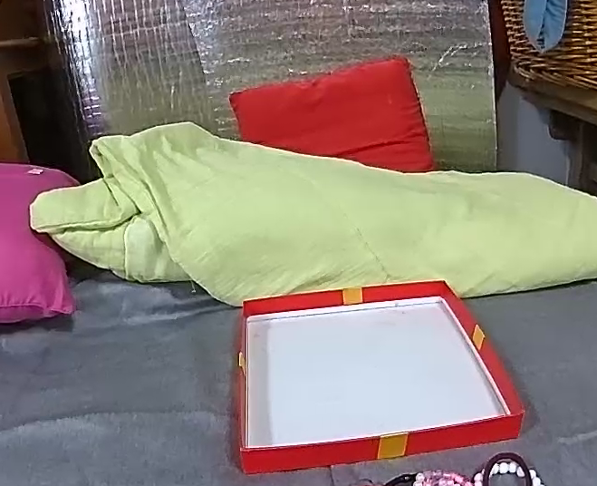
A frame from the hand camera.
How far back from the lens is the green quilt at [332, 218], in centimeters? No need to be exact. 72 cm.
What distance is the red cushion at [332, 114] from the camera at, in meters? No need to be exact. 1.19 m.
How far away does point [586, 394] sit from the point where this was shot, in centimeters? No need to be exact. 52 cm.
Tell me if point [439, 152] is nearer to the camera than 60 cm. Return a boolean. False
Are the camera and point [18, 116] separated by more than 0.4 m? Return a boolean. True
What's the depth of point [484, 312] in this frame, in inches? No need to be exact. 27 in.
